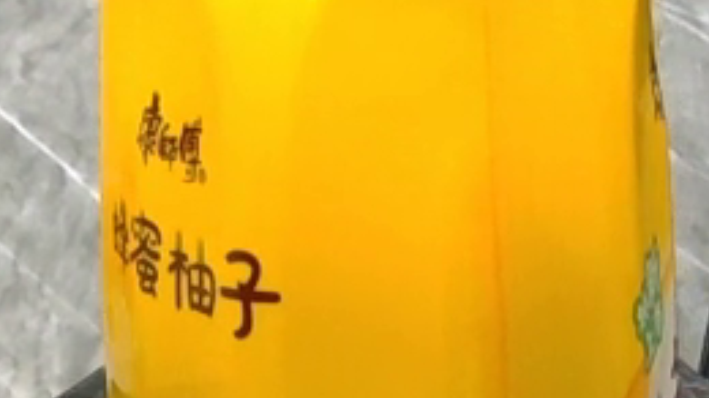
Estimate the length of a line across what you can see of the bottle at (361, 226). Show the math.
True size ≈ 4.8 cm
Edge pixels: (104, 226), (669, 226)
Apparent size = 669 - 104 = 565 px
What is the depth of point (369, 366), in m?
0.079
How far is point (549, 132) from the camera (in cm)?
7.8
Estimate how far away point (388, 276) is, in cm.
7.7
